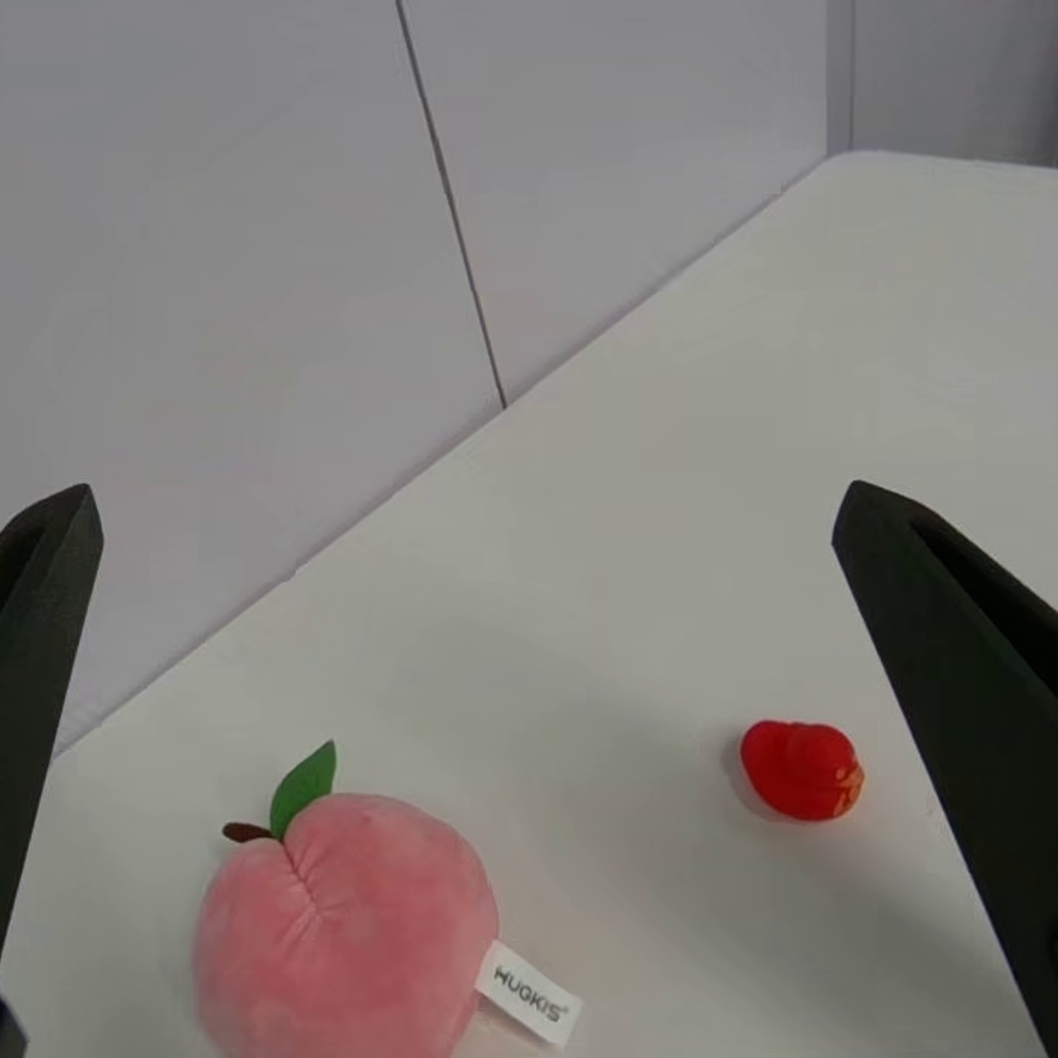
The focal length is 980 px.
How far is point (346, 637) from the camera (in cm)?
59.4
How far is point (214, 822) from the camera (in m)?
0.521
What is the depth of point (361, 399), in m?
0.638
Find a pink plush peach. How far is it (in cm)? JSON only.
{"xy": [349, 922], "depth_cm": 36.8}
